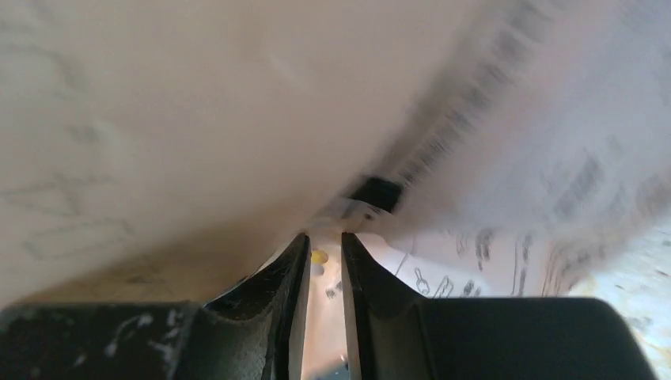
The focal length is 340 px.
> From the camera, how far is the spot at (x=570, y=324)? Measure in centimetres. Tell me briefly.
The camera is separated from the spot at (x=570, y=324) by 3.3 centimetres.
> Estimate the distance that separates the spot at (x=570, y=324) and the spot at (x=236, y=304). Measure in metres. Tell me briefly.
The distance from the spot at (x=570, y=324) to the spot at (x=236, y=304) is 0.062 metres.
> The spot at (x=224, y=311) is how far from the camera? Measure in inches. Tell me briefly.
The depth of the spot at (x=224, y=311) is 2.8 inches.
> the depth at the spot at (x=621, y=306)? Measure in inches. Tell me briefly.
From where the picture was taken, the spot at (x=621, y=306) is about 7.8 inches away.
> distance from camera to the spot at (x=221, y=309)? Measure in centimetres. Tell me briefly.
Relative to the camera, the spot at (x=221, y=309) sits at a depth of 7.1 centimetres.
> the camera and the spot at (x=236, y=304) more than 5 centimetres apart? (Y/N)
Y.
